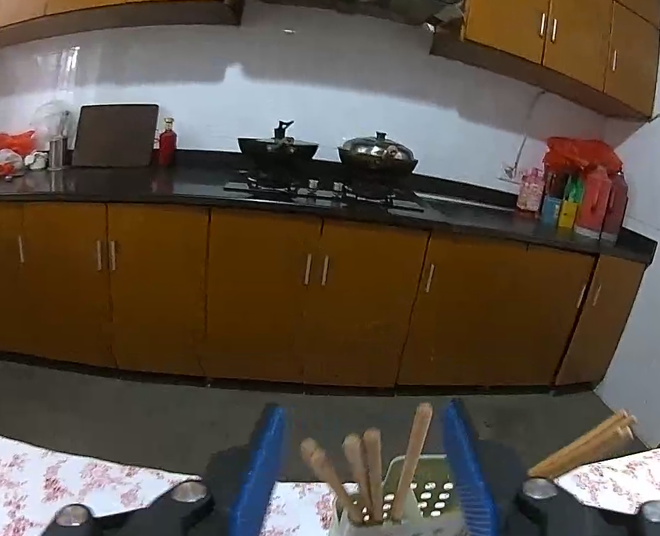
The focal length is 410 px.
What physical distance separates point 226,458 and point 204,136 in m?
1.836

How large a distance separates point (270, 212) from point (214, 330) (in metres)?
0.476

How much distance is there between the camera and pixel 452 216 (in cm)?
149.7

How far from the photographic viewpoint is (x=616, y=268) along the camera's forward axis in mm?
1509

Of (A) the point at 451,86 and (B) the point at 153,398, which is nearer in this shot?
(B) the point at 153,398

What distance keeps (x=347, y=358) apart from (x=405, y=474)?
4.434 ft

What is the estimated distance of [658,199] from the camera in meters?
1.480

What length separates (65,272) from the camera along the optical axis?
1295 mm

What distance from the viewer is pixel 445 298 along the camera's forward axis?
1.484 m

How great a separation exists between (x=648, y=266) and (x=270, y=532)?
6.481 feet

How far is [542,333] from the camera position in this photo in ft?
5.186

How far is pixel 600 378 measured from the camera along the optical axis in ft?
5.661

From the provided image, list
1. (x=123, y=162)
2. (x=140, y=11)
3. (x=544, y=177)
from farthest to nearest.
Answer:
(x=544, y=177)
(x=123, y=162)
(x=140, y=11)

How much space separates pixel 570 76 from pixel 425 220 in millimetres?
975

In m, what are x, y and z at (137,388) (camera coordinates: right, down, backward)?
(-0.767, 0.456, -1.451)

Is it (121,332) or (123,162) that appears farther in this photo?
(123,162)

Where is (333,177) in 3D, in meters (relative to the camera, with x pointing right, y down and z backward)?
(0.009, -0.376, -1.677)

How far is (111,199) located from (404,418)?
4.388 ft

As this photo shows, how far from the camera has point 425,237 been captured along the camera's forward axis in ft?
4.595

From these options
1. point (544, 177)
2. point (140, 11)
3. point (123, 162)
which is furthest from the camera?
point (544, 177)

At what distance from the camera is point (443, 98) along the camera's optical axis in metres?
1.774

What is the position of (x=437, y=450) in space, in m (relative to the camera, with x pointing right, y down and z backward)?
(0.382, 0.651, -1.337)

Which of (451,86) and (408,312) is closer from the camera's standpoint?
(408,312)
